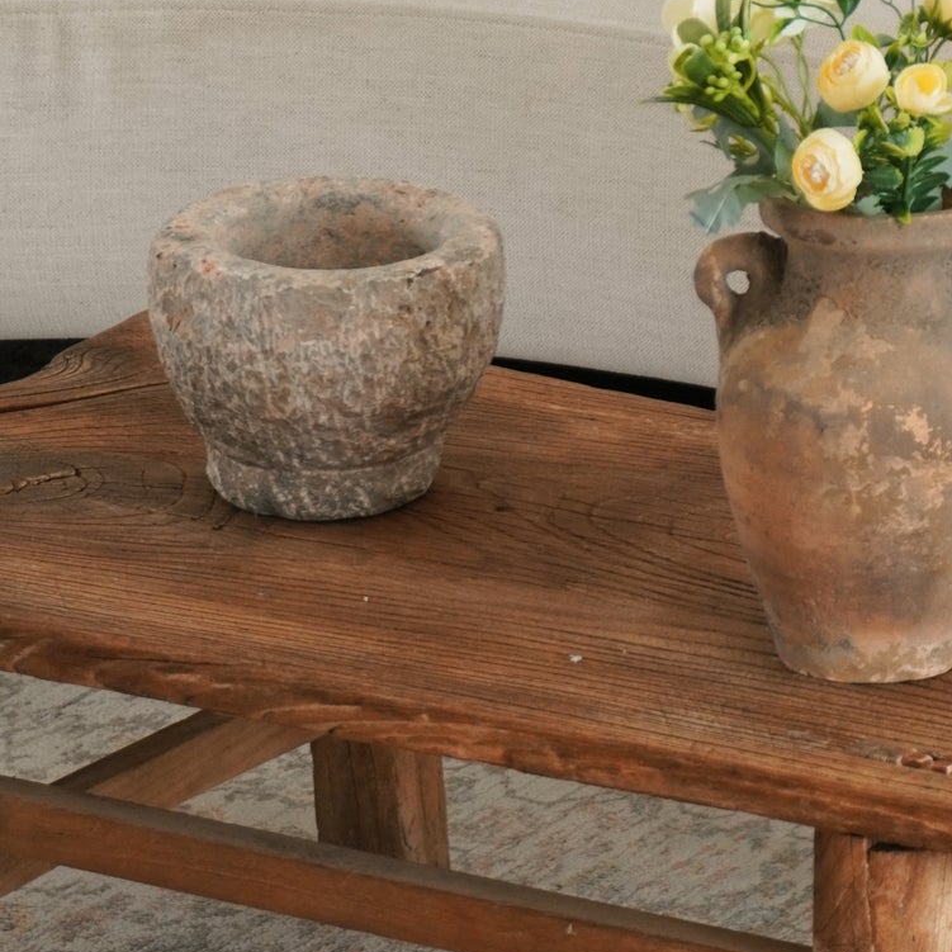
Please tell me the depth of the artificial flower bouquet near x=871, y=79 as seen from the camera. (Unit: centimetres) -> around 246.8cm
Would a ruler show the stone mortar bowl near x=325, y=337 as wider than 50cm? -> nope
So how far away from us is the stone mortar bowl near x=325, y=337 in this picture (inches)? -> around 105.2in
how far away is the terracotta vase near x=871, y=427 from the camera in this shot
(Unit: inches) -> around 98.5in
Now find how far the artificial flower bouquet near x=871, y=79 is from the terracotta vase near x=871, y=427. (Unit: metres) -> around 0.201m
